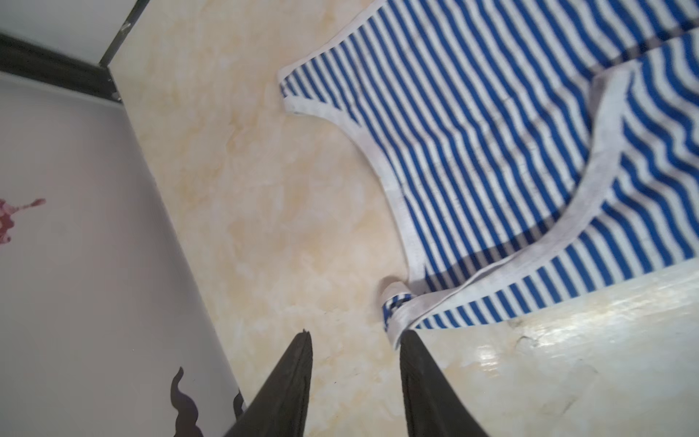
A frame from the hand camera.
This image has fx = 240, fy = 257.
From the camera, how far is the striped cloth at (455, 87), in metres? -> 0.181 metres
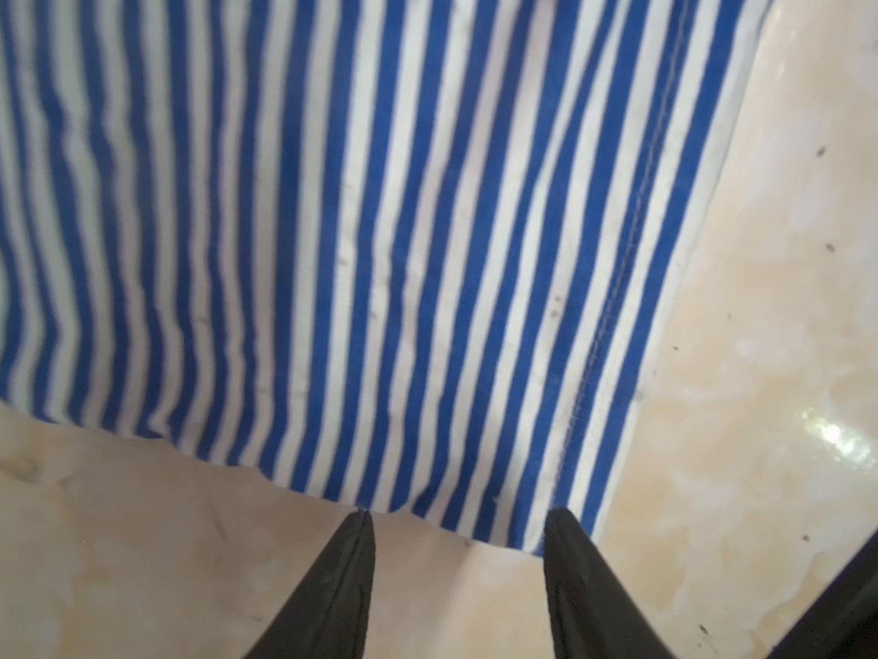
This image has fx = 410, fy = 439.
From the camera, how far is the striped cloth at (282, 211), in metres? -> 0.099 metres
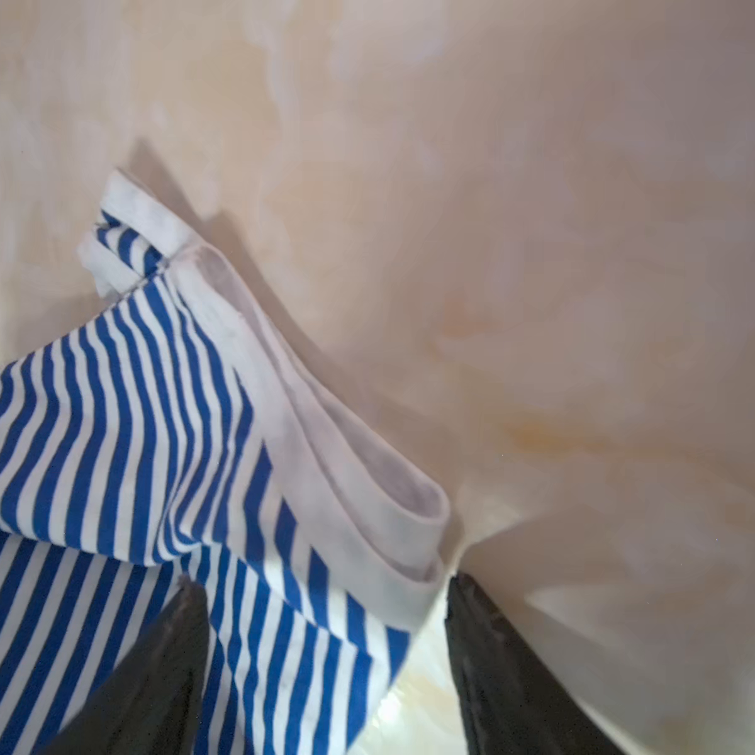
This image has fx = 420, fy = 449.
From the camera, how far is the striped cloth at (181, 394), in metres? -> 0.126 metres
